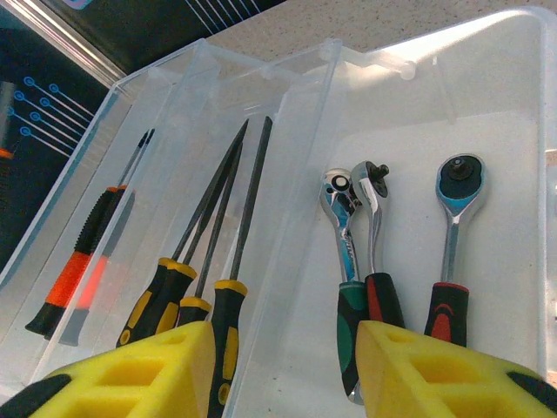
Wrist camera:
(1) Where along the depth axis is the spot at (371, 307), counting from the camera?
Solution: 19 centimeters.
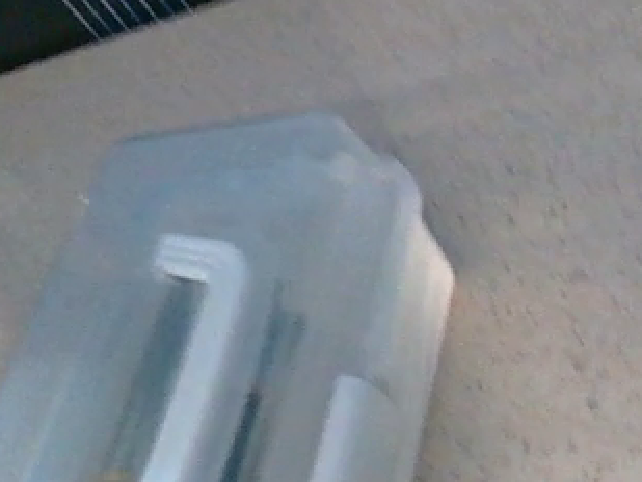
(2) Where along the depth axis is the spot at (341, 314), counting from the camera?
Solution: 32 centimeters.
